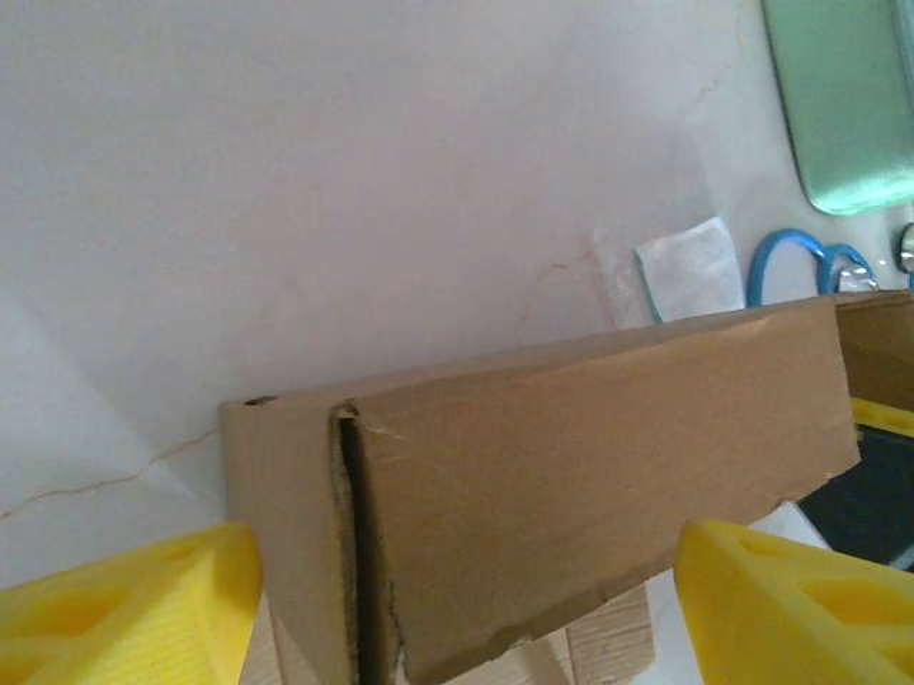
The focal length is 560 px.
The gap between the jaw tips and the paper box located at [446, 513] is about 0.7 cm.
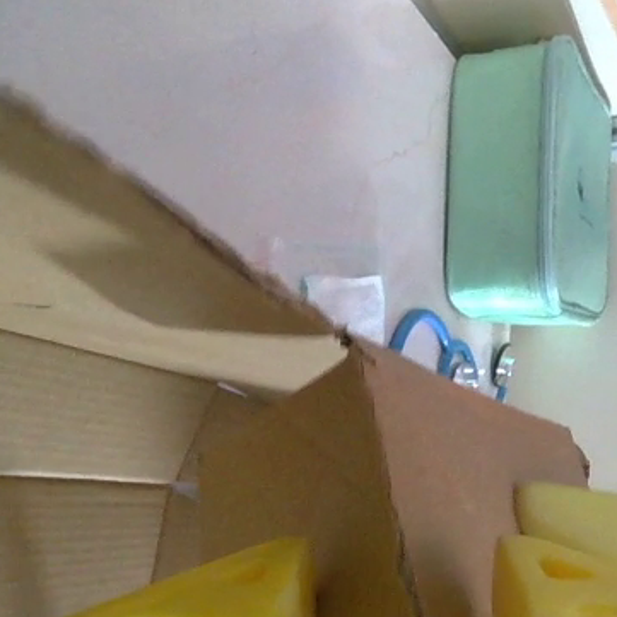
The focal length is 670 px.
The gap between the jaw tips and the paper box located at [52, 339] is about 18.5 cm.
